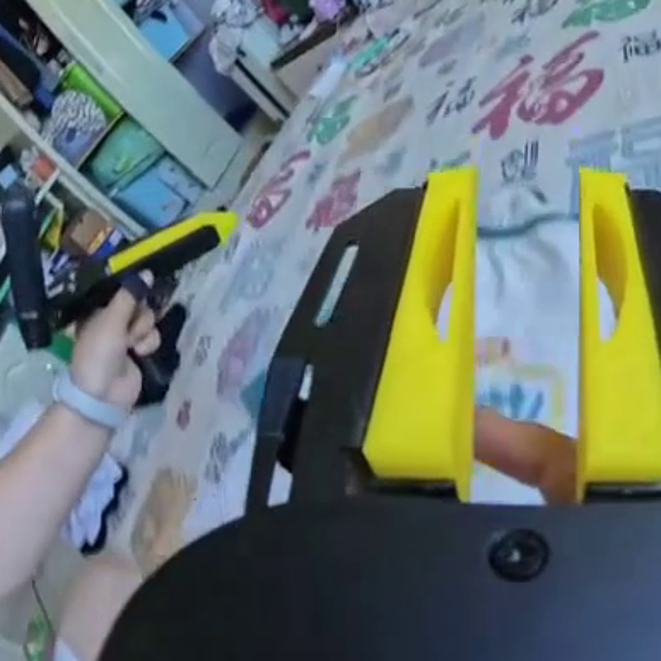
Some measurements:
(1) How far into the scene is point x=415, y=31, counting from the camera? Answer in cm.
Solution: Depth: 127 centimeters.
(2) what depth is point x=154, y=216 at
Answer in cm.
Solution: That's 325 centimeters.
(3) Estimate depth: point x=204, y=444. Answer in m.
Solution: It's about 0.88 meters away.
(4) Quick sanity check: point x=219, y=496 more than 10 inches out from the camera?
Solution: yes
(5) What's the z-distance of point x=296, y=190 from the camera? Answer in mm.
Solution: Approximately 1153 millimeters.
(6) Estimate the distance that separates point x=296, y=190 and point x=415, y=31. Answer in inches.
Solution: Straight line: 26 inches.
